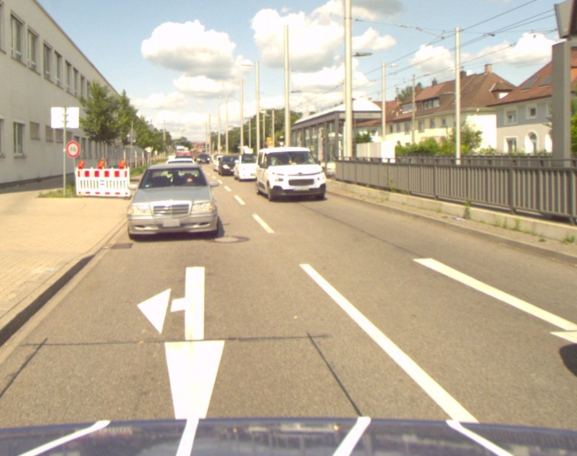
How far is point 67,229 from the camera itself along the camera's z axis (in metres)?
11.0

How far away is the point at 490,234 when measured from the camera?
9968mm

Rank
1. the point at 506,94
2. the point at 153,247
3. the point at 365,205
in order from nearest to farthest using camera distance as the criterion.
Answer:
the point at 153,247 → the point at 365,205 → the point at 506,94

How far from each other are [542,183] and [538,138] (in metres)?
45.3

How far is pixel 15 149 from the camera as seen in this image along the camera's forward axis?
21.6 metres

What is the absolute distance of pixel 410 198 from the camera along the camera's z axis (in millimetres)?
13729

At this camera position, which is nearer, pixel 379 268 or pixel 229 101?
pixel 379 268

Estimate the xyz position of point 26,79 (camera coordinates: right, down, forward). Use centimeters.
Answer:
(-1327, -743, 2299)

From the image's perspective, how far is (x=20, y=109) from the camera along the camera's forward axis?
72.7 ft

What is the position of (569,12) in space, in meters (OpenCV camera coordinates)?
(4.10, -3.28, 8.21)

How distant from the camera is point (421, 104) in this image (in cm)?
7256

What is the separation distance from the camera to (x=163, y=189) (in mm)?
11186

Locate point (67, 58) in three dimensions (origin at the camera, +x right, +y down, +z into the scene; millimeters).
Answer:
(-15442, -11719, 31971)

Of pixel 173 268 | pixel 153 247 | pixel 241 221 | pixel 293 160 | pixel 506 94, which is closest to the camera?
pixel 173 268

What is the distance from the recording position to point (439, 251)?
29.6ft

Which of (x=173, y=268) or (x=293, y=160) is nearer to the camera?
(x=173, y=268)

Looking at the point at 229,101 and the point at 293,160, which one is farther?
the point at 229,101

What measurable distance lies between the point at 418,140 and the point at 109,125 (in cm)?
5422

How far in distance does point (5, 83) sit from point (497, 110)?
5388cm

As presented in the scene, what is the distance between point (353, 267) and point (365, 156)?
974cm

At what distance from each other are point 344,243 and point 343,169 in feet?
32.3

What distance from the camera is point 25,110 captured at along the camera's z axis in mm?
22783

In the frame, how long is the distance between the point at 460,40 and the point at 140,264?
96.9 ft
